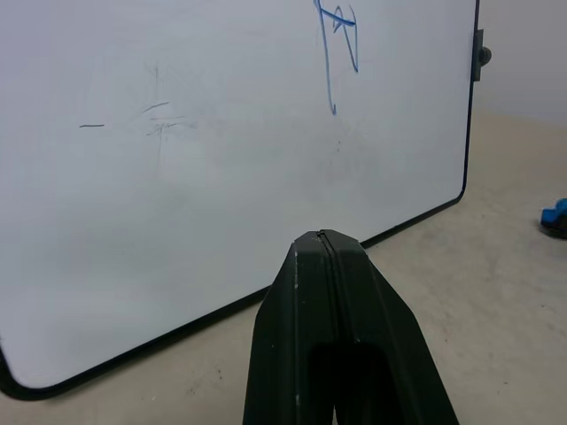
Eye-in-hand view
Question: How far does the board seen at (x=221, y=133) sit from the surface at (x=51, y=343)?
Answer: Looks like 10.4 centimetres.

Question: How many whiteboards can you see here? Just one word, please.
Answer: One

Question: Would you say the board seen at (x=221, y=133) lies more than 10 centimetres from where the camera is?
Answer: yes

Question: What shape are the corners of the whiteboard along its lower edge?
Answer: They're rounded.

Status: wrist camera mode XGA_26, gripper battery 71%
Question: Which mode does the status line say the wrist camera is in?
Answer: The wrist camera is in mode XGA_26.

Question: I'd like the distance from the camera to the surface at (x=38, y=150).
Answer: About 11.2 centimetres.

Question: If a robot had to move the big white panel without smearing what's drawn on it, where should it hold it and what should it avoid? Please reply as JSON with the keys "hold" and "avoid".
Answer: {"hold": "the dark edging around the panel", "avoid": "touching or rubbing the pen marks on the white surface"}

